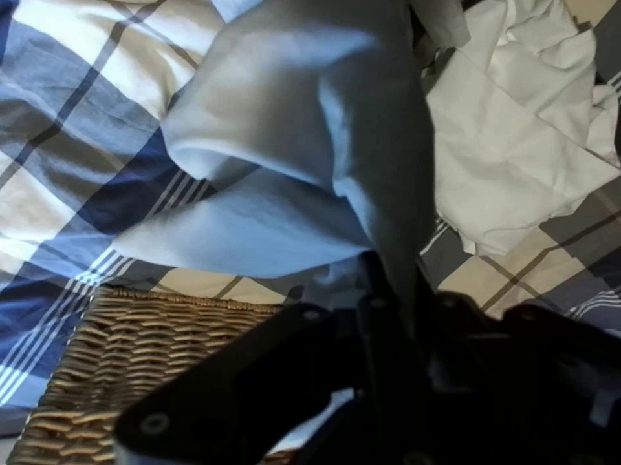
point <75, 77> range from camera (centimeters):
46
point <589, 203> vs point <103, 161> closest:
point <103, 161>
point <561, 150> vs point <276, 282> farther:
point <276, 282>
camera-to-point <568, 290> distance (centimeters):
70
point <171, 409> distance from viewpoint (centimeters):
9
